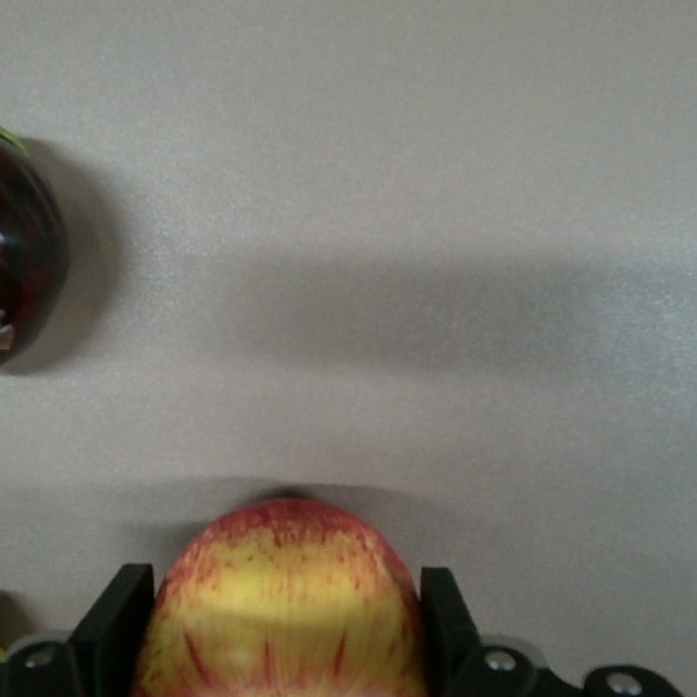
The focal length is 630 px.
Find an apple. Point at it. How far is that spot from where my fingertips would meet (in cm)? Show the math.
Where the fingertips would meet: pixel (285, 615), depth ≈ 16.4 cm
Apple: pixel (281, 653), depth ≈ 12.1 cm
Ahead = object depth − fingertip depth = 12.1 − 16.4 = -4.3 cm
Right of the fingertips ≈ 0.2 cm
Down from the fingertips ≈ -0.9 cm
Straight-line distance = √(ahead² + right² + down²) = √((-4.3)² + 0.2² + (-0.9)²) = 4.4 cm
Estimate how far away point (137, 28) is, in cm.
16.5
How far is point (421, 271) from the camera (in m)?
0.175
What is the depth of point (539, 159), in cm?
17.1
